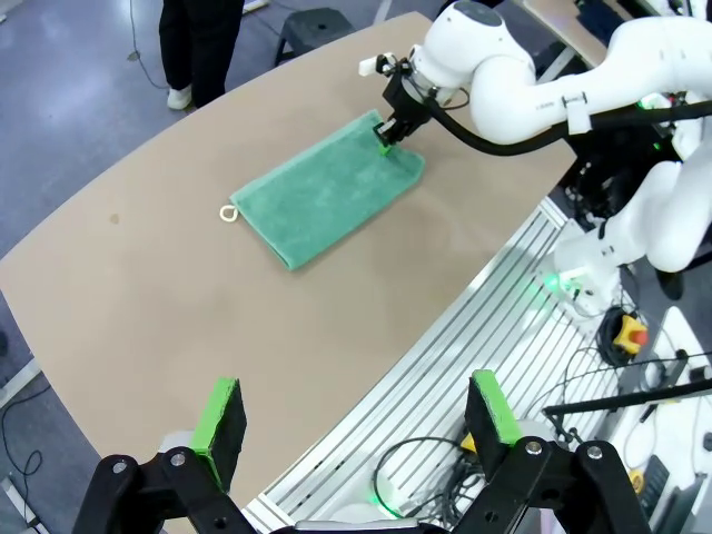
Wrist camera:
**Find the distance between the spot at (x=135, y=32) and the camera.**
1.79 meters.

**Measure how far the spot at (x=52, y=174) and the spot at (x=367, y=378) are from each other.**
1.76 meters.

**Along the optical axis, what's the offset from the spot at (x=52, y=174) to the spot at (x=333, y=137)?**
-0.71 meters.

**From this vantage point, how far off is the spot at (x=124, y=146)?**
1.58 meters.

